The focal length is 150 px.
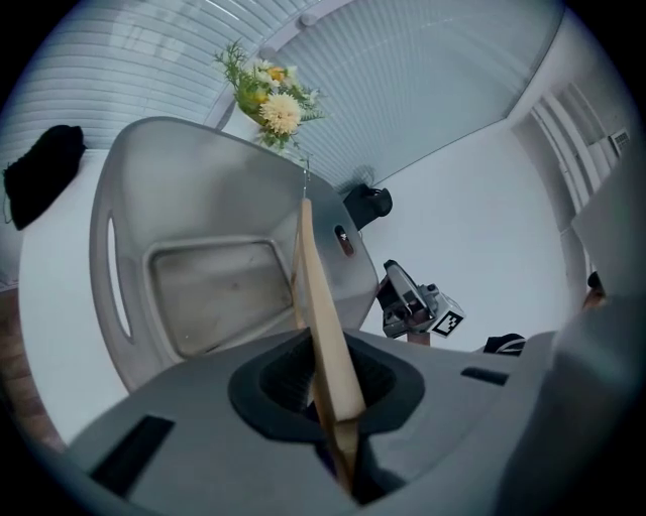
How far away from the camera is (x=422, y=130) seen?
23.38 inches

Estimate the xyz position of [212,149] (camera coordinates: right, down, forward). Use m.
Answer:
(-0.122, -0.118, 0.128)

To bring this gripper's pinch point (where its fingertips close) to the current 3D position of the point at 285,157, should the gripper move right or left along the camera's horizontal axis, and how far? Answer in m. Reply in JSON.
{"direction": "left", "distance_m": 0.065}

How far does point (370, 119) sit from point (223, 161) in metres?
0.604

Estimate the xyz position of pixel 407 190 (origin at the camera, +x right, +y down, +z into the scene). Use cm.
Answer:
(69.0, -52.0, 108.8)

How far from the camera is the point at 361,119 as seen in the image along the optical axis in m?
0.451

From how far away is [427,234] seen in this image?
1144 mm

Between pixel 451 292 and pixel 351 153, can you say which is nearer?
pixel 351 153

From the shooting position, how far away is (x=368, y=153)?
27.26 inches

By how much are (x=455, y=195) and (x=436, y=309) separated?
1251 millimetres

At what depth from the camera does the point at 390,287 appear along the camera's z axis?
29.2 cm

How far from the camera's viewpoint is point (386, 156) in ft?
2.537

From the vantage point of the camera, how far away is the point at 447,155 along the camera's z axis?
2.788ft

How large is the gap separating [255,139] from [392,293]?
37.9cm

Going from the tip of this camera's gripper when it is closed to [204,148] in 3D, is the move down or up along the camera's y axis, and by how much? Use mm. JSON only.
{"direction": "up", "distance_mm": 169}

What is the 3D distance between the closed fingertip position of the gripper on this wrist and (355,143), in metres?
0.744

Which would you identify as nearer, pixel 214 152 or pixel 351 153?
pixel 214 152

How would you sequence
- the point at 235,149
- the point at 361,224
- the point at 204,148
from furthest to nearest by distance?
the point at 361,224 > the point at 235,149 > the point at 204,148

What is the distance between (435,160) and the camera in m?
0.899

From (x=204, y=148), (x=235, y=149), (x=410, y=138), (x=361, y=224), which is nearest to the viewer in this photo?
(x=204, y=148)

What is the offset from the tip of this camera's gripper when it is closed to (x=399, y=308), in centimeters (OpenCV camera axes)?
(14.8, 5.6, 17.0)

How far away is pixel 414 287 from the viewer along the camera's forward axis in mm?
251

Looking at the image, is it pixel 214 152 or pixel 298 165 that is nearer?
pixel 214 152

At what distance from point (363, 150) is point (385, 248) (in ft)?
3.020

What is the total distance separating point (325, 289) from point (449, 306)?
0.887 feet

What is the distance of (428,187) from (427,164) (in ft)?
0.601

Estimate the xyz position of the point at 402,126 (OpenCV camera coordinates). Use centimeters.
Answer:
(37.8, -60.8, 54.1)
